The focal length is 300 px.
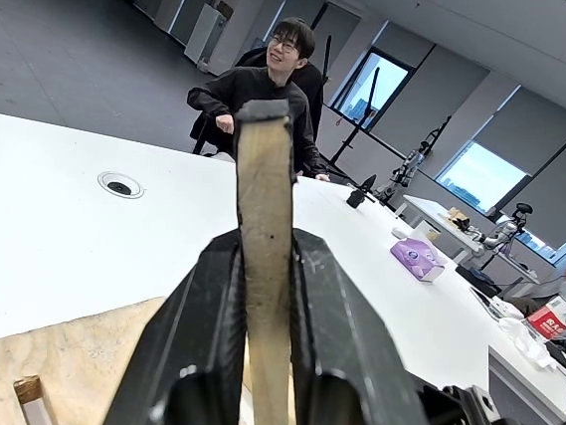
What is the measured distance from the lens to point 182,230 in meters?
0.415

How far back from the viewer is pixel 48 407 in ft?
0.547

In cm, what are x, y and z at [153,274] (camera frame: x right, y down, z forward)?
(-14.1, 6.7, 32.3)

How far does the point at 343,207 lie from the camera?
3.346ft

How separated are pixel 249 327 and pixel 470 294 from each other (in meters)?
1.169

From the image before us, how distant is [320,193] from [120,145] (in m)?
0.632

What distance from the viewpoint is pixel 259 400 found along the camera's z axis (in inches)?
3.83

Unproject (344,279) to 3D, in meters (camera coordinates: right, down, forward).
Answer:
(0.015, 0.016, 0.073)

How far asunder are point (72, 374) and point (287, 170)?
0.204 meters

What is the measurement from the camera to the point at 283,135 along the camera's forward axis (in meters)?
0.076

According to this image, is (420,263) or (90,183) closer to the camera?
(90,183)

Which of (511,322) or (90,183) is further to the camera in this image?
(511,322)

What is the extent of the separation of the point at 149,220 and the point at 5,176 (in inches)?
5.89

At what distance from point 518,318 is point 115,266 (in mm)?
1221

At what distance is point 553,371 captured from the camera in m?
0.892

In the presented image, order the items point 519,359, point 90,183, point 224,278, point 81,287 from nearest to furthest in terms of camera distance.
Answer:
point 224,278, point 81,287, point 90,183, point 519,359

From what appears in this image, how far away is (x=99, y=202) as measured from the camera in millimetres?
362

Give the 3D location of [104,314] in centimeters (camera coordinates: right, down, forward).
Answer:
(-13.7, 7.8, 22.7)

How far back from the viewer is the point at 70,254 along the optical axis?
0.283 m

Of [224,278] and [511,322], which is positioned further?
[511,322]

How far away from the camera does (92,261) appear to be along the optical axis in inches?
11.45

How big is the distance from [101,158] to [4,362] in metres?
0.333

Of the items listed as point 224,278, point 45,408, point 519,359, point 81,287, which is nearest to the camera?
point 224,278
